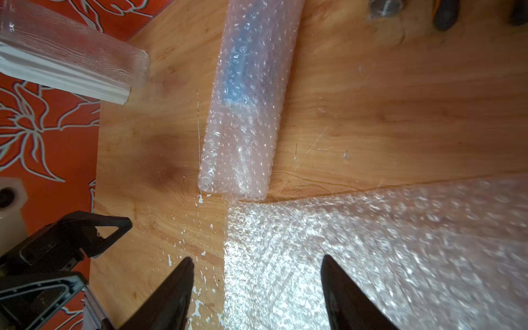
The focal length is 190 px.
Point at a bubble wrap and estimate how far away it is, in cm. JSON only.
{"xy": [259, 38], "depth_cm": 17.8}
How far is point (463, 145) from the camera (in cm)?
13.2
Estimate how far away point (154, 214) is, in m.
0.386
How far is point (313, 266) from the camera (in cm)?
18.7
